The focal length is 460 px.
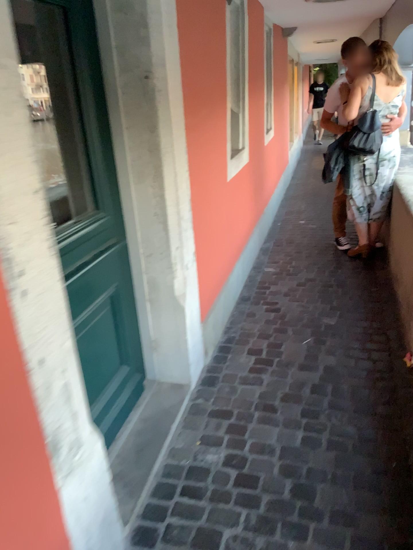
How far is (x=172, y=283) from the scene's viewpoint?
212cm

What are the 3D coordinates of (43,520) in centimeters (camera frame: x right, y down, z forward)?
(-38, 59, 108)

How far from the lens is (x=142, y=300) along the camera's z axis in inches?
85.7

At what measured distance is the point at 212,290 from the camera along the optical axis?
263cm

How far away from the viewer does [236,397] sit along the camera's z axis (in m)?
2.21

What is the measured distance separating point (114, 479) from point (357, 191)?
9.49ft

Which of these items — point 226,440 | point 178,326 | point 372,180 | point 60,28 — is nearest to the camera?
point 60,28

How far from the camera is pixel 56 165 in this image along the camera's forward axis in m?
1.33

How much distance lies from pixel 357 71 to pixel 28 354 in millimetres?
3393

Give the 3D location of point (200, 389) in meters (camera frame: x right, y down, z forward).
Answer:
(-0.03, 0.60, 2.30)

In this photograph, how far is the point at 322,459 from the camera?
1.79 metres

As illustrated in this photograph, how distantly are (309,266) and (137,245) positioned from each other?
6.81 feet

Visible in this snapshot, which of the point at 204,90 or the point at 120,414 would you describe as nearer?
the point at 120,414

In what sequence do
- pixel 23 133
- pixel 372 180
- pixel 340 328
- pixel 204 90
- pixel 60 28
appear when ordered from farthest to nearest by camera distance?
pixel 372 180
pixel 340 328
pixel 204 90
pixel 60 28
pixel 23 133

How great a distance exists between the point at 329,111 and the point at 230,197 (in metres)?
1.23

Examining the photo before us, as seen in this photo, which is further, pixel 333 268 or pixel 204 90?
pixel 333 268

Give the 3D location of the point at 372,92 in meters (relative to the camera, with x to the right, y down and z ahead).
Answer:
(1.27, -1.35, 3.51)

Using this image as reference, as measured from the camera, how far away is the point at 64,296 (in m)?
1.17

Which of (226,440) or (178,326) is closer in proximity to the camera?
(226,440)

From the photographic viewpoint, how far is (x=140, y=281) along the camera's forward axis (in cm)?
214

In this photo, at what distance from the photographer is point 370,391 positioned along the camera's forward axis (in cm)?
219

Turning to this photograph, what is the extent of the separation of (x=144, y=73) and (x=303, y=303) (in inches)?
75.3

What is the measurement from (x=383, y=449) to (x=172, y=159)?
147 cm
